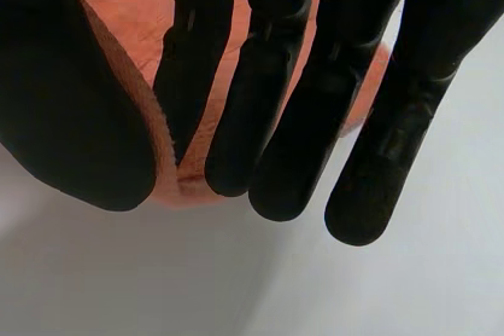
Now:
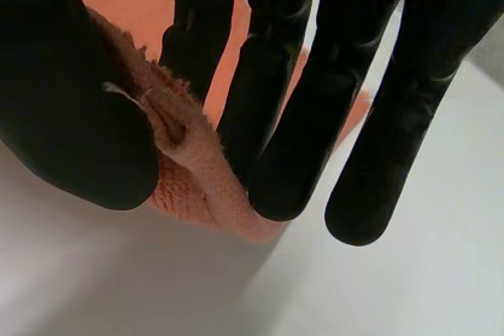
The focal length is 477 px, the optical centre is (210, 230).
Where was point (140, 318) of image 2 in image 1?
[115, 249]
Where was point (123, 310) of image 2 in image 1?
[98, 239]
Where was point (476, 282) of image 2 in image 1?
[494, 235]
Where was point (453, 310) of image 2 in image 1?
[463, 263]
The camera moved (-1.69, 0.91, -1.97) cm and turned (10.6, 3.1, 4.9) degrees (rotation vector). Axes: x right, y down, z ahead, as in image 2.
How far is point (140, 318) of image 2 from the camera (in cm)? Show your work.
Match in image 1: (115, 249)
Lens distortion: small
Without the rotation = (115, 249) rotated by (-10.6, -3.1, -4.9) degrees = (91, 349)
Parallax in x = 91 - 140 = -49 px
Pixels from centre = 91 - 210 = -119 px
Depth = (focal length · move right - pixels from centre · move ahead) / parallax = (477 · (-1.69) - (-119) · (-1.97)) / (-49) = (-806.13 - 234.43) / (-49) = -1040.56 / (-49) = 21.2 cm
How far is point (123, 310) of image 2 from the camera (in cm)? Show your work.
Match in image 1: (98, 239)
Lens distortion: small
Without the rotation = (98, 239) rotated by (-10.6, -3.1, -4.9) degrees = (73, 340)
Parallax in x = 73 - 123 = -50 px
Pixels from centre = 73 - 210 = -137 px
Depth = (focal length · move right - pixels from centre · move ahead) / parallax = (477 · (-1.69) - (-137) · (-1.97)) / (-50) = (-806.13 - 269.89) / (-50) = -1076.02 / (-50) = 21.5 cm
